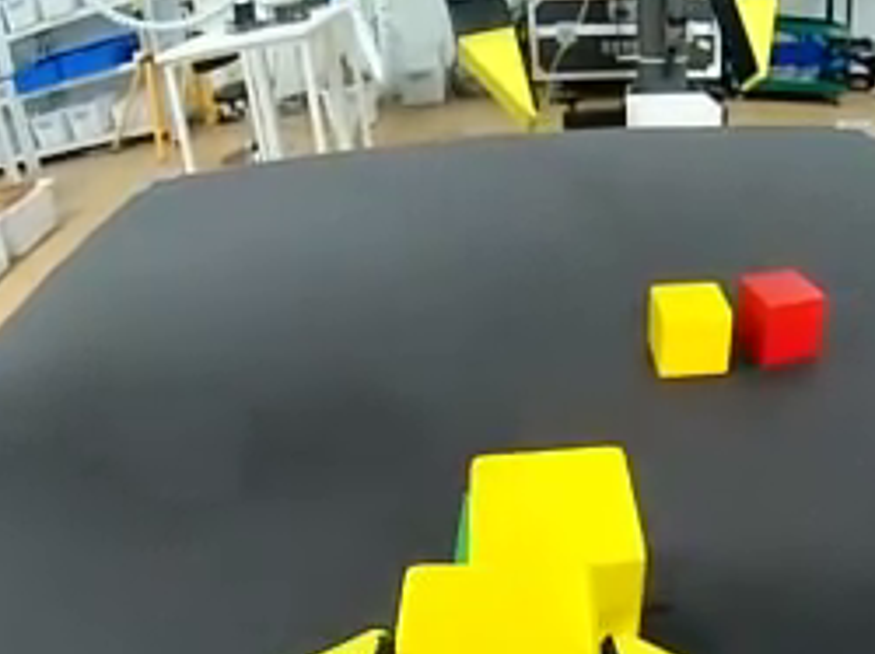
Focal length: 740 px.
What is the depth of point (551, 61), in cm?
349.7
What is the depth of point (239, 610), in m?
0.221
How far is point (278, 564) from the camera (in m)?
0.238
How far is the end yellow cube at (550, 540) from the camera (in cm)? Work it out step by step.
Real size ≈ 3.0 cm
Edge pixels: (470, 540), (642, 540)
Size in pixels = 642 − 470 = 172 px
Distance = focal length × real size ÷ size in pixels = 740 × 3.0 ÷ 172 = 12.9 cm
